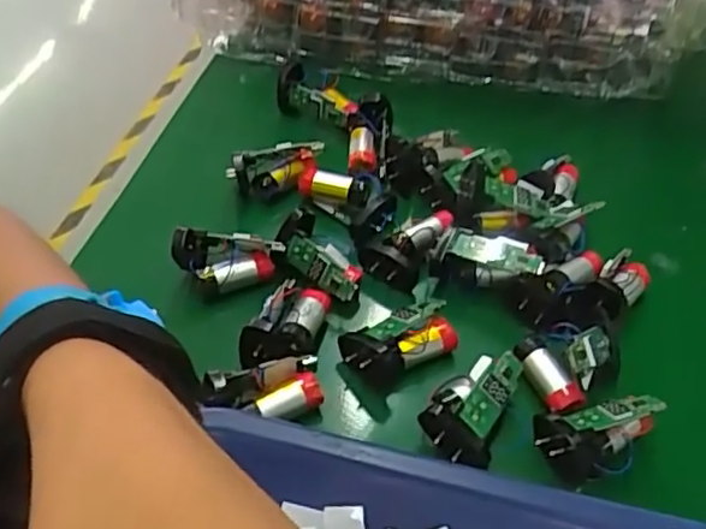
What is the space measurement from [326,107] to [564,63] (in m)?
0.158

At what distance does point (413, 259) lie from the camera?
0.359 metres

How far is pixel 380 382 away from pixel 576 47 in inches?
10.22

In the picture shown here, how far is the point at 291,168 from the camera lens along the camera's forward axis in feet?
1.337

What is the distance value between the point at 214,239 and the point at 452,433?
0.150m

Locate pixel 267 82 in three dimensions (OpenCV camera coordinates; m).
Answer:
(-0.058, -0.123, 0.495)

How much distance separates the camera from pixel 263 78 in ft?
1.633

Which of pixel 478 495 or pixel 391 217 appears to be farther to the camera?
pixel 391 217

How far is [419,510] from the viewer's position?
26.8cm

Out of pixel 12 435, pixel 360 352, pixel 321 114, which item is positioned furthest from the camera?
pixel 321 114

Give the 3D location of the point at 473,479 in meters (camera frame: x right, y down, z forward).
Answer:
(0.044, 0.078, 0.267)

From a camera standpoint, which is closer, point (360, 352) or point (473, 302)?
point (360, 352)

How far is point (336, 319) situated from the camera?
364 millimetres

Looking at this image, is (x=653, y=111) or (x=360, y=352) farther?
(x=653, y=111)

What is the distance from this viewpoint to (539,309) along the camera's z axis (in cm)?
34.9

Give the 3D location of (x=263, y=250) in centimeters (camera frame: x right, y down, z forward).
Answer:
(-4.3, -0.7, 35.8)

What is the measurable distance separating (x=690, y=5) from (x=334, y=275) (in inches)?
10.53

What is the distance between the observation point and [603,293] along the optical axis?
0.336 m

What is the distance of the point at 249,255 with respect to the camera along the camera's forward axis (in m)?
0.360

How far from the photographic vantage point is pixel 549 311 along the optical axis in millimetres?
348

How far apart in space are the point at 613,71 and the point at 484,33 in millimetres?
88

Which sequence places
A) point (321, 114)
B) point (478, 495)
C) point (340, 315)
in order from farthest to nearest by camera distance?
point (321, 114), point (340, 315), point (478, 495)

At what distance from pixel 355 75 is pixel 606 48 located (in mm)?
160
